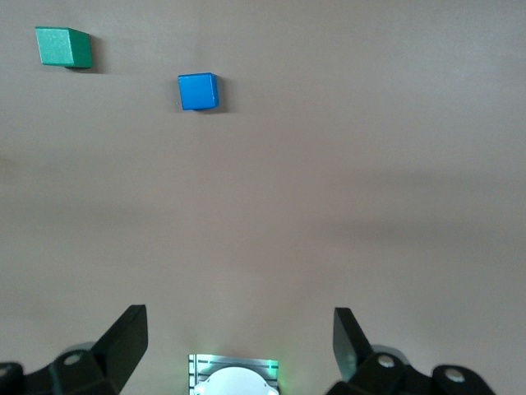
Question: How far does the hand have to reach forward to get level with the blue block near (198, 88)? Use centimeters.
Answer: 32.8 centimeters.

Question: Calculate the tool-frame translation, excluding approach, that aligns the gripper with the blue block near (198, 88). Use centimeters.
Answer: 8.4 centimeters left, 18.5 centimeters up.

